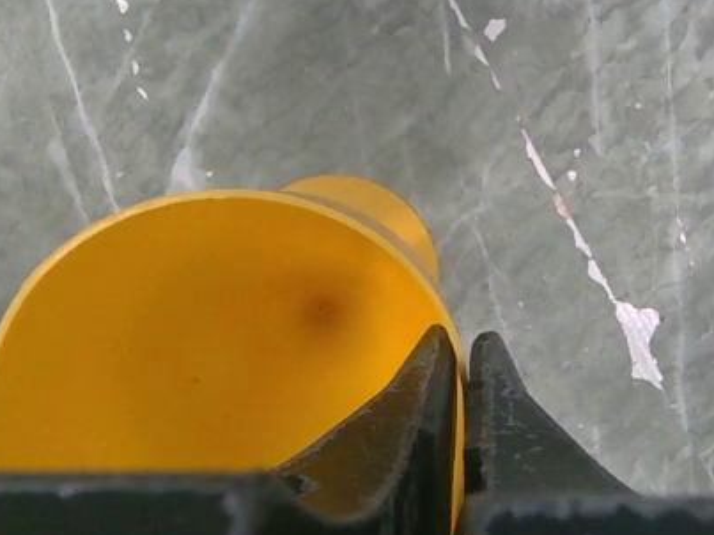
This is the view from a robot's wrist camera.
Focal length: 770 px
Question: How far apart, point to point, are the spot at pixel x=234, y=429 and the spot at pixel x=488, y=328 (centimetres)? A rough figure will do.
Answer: I'd say 13 cm.

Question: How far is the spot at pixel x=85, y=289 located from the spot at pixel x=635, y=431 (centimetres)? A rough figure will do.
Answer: Around 22 cm.

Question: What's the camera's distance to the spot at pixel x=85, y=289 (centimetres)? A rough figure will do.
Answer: Its depth is about 15 cm.

